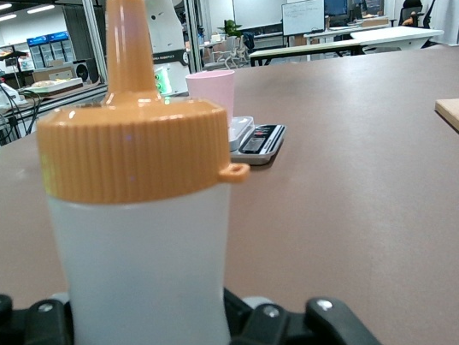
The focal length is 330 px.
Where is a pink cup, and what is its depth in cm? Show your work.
Location: (214, 86)
Edge pixels: (192, 96), (234, 98)
Span in the image = sqrt((234 - 192)**2 + (98 - 96)**2) = 42 px
True span ~ 6.4 cm
Distance from the camera = focal length * true span / span in the image = 330 * 6.4 / 42 = 50.3 cm
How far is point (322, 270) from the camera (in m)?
0.247
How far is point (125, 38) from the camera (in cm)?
9.7
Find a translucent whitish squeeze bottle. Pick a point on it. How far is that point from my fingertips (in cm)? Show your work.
Where the fingertips would meet: at (165, 276), depth ~ 16.4 cm
Translucent whitish squeeze bottle: at (138, 172), depth ~ 7.9 cm
Ahead = object depth - fingertip depth = 7.9 - 16.4 = -8.5 cm
Right of the fingertips ~ -0.1 cm
Down from the fingertips ~ -5.6 cm
Distance = sqrt(ahead**2 + right**2 + down**2) = sqrt((-8.5)**2 + (-0.1)**2 + (-5.6)**2) = 10.2 cm
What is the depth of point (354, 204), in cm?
32.9
